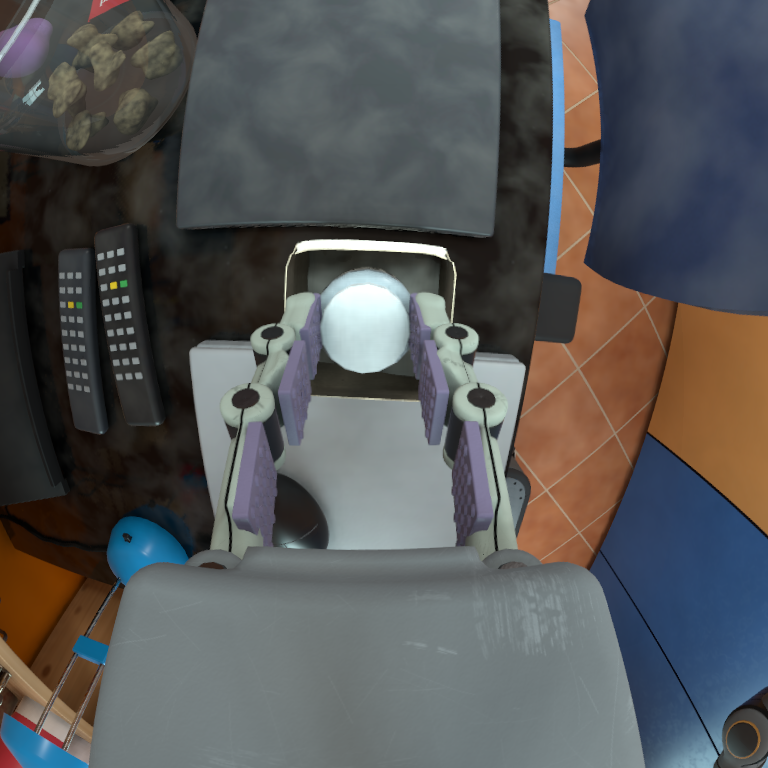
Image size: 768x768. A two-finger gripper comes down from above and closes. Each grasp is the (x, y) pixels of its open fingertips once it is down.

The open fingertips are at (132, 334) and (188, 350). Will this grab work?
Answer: No

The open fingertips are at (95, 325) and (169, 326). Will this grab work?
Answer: No

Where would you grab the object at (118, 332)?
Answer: [[106, 349], [163, 341]]

